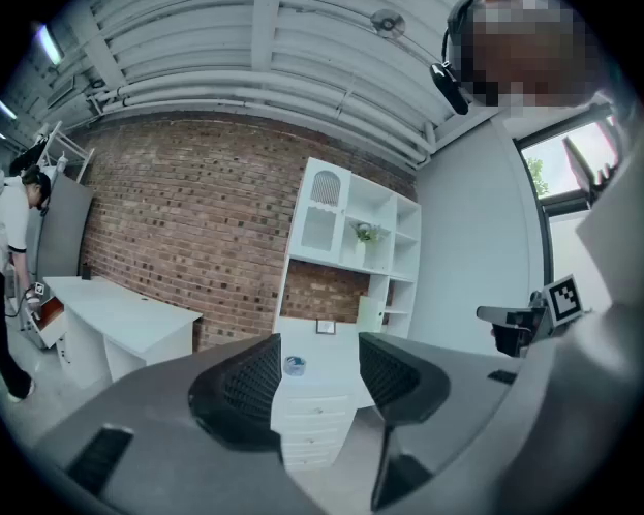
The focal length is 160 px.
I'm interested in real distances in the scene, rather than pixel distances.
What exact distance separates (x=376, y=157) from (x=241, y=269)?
1.768 m

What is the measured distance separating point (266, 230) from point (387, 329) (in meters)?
1.368

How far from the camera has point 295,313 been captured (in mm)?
1175

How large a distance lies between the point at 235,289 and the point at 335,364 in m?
0.853

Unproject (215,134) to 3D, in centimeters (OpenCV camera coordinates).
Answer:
(-98.0, -113.3, 104.4)

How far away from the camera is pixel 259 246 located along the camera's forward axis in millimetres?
1128

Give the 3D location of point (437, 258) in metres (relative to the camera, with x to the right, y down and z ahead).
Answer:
(1.103, 0.007, 1.293)

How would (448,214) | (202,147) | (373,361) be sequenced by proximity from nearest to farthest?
(373,361) → (202,147) → (448,214)

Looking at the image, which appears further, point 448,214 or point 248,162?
point 448,214

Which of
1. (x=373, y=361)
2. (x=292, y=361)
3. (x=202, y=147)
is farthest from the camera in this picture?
(x=202, y=147)

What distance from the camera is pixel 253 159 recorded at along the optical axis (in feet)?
3.748

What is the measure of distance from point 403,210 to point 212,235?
1.624m

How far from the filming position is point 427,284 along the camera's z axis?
4.413 ft

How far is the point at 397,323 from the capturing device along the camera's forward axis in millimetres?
1235

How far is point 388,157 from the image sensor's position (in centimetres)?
154.9

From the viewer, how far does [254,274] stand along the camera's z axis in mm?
1106

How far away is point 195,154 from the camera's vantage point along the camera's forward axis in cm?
99.1

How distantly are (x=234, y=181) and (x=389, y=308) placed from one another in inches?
68.11

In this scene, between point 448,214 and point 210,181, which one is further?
point 448,214

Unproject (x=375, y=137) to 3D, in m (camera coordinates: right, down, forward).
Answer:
(0.556, -1.240, 1.323)

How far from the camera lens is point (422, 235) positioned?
1509mm

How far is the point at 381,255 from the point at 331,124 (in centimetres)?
129.6

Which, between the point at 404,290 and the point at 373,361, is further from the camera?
the point at 404,290
